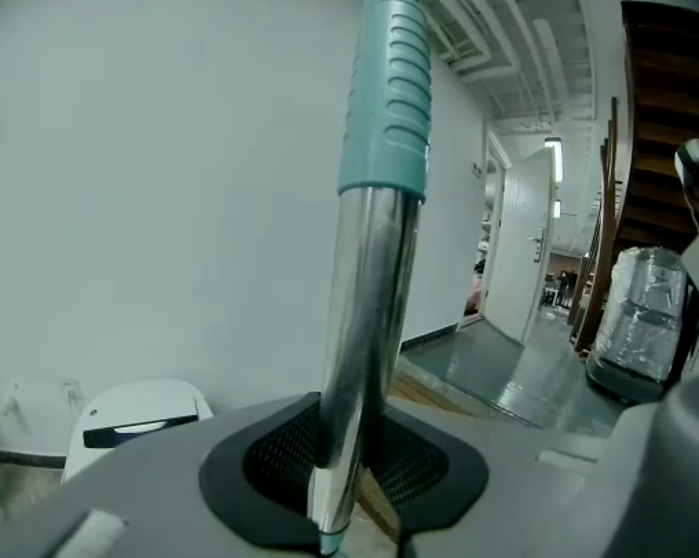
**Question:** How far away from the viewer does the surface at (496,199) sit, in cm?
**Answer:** Roughly 236.4 cm.

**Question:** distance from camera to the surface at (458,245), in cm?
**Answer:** Roughly 149.7 cm.

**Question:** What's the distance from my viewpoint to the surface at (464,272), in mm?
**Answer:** Roughly 1655 mm.

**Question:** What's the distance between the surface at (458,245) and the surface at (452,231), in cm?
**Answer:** Roughly 17.2 cm.

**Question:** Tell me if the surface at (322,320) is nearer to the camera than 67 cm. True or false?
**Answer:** False.

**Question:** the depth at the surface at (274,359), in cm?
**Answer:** Roughly 72.9 cm.

